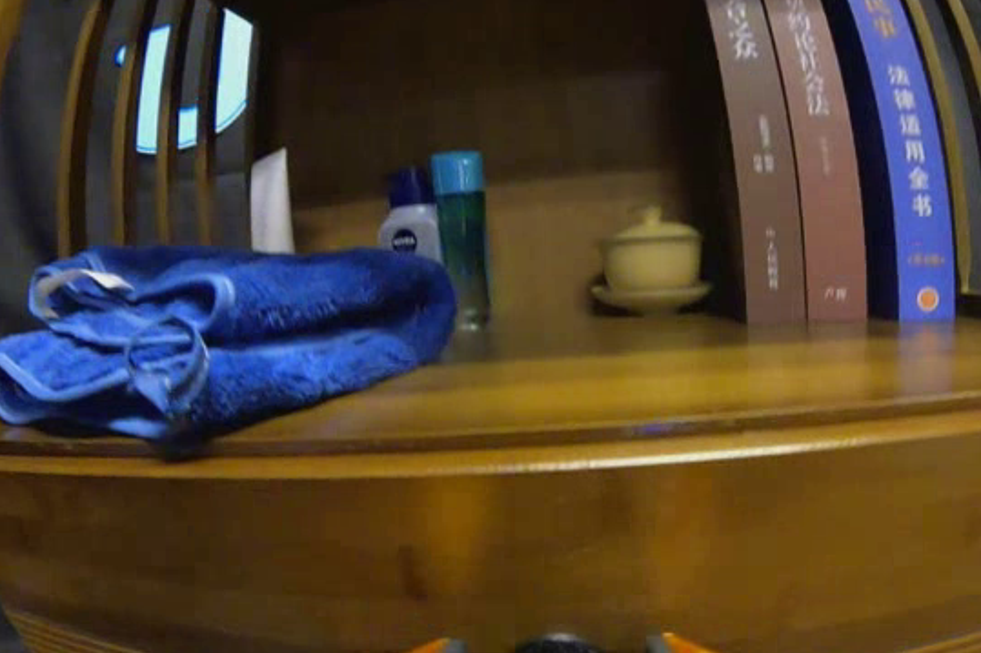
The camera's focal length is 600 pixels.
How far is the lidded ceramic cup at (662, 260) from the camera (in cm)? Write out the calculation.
Actual span ≈ 6.6 cm
Edges: (603, 260), (699, 260)
Span in the image = 699 - 603 = 96 px
Depth = focal length × actual span / span in the image = 600 × 6.6 / 96 = 41.2 cm
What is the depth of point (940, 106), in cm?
28.4
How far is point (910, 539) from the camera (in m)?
0.132
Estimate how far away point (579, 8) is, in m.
0.417
